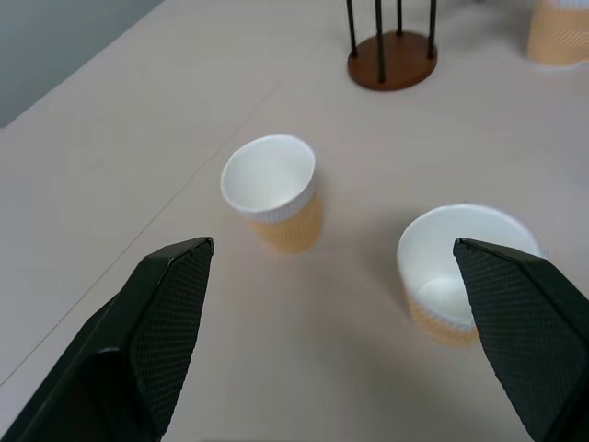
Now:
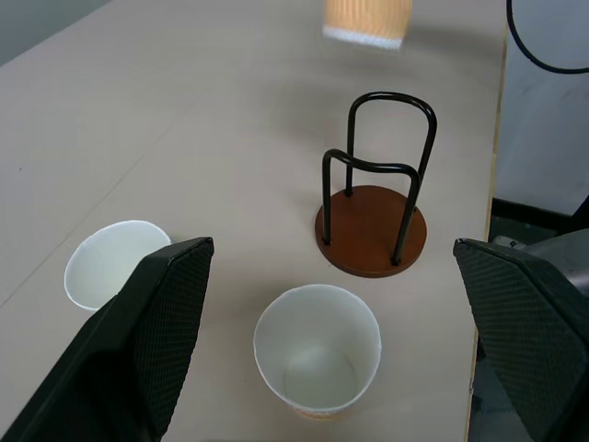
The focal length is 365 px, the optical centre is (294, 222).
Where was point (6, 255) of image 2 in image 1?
[167, 169]
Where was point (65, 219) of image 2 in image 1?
[212, 141]
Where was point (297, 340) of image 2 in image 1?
[433, 262]
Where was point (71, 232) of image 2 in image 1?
[217, 153]
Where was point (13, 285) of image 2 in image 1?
[172, 194]
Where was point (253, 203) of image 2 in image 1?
[389, 132]
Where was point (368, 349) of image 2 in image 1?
hidden
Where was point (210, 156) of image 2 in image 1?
[345, 85]
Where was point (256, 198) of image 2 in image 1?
[392, 127]
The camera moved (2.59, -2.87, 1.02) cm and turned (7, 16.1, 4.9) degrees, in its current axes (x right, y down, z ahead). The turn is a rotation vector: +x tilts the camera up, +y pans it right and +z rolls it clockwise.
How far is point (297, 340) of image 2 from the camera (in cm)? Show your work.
In image 1: (433, 262)
Lens distortion: small
Without the rotation = (433, 262) rotated by (-7, -16.1, -4.9) degrees = (330, 297)
Shift in y = 297 - 340 = -43 px
Pixels from centre = 297 - 222 = 75 px
Depth = (focal length * move down - pixels from centre * move ahead) / shift = (365 * (-2.87) - 75 * 1.02) / (-43) = (-1047.55 - 76.5) / (-43) = -1124.05 / (-43) = 26.1 cm
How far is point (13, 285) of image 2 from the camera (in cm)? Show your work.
In image 1: (172, 194)
Lens distortion: too large to triangulate
Depth ~ 34.5 cm
